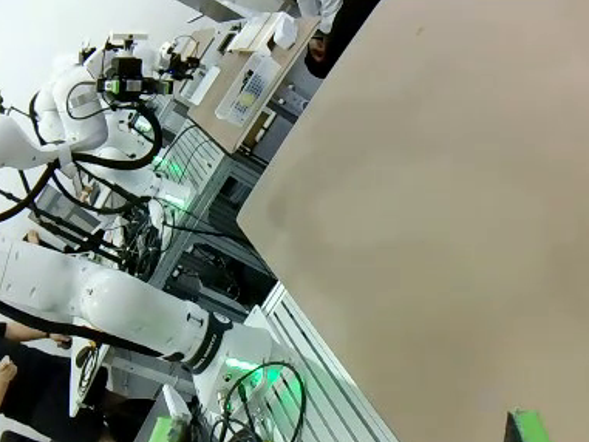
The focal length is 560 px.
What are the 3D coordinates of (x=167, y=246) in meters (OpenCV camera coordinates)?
(-0.516, 0.098, 2.238)

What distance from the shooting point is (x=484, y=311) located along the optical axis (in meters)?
0.541

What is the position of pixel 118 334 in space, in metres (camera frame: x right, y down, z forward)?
(-0.311, 0.194, 0.934)

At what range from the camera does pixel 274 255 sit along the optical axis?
978 mm

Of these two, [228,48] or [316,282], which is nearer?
[316,282]

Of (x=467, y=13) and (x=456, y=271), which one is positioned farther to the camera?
(x=467, y=13)

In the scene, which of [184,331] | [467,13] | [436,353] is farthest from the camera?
[184,331]

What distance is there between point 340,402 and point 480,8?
67.8 centimetres

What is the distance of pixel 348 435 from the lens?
82.1 cm

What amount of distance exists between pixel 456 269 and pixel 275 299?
0.653 meters

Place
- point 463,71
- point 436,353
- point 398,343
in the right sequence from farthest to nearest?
point 463,71, point 398,343, point 436,353

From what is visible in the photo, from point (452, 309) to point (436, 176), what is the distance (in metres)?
0.205

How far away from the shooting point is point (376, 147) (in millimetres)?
876

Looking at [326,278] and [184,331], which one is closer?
[326,278]

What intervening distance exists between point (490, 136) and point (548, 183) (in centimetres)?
13.2

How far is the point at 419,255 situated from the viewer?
66.7 cm

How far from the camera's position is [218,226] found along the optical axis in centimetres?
260.6

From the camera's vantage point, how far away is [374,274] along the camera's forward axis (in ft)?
2.366

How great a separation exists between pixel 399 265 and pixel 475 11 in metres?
0.450

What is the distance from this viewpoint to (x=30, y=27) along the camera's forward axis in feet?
11.576

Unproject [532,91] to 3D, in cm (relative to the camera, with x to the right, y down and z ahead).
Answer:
(29.0, -16.4, 63.6)

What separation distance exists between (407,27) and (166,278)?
69.72 inches

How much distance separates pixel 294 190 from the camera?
1042mm
